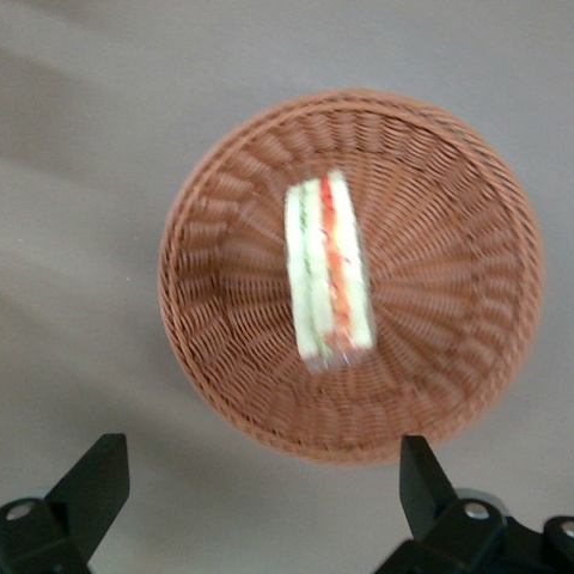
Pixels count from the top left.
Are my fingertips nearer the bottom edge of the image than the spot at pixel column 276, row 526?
No.
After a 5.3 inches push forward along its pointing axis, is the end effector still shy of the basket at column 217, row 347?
yes
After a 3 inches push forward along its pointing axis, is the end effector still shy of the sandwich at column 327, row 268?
yes
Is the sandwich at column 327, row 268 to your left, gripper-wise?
no
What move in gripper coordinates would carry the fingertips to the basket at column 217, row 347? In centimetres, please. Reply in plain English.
In the end effector's frame, the offset from the fingertips to the basket at column 217, row 347 is 5.9 centimetres to the left, 3.3 centimetres down and 23.1 centimetres forward.
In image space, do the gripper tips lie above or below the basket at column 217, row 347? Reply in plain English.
In the photo, the gripper tips are below the basket at column 217, row 347.
